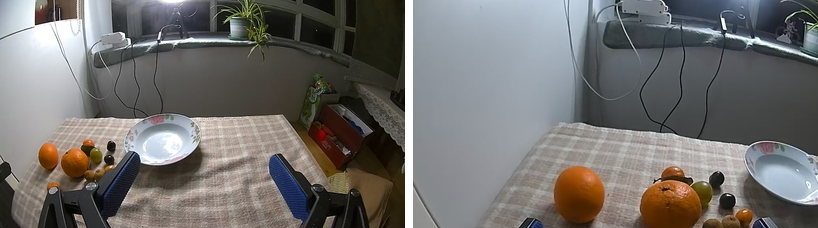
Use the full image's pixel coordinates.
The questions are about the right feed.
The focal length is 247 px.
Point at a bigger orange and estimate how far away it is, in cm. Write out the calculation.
Pixel: (670, 208)
Opposite edges: (640, 200), (700, 214)
Apparent span = √((700 − 640)² + (214 − 200)²) = 62 px
Actual span ≈ 7.5 cm
Distance = focal length × actual span / apparent span = 247 × 7.5 / 62 = 29.9 cm
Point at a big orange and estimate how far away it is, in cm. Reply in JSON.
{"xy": [578, 194], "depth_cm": 27.8}
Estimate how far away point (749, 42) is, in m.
0.638
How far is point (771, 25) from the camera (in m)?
1.236
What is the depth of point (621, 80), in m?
0.736
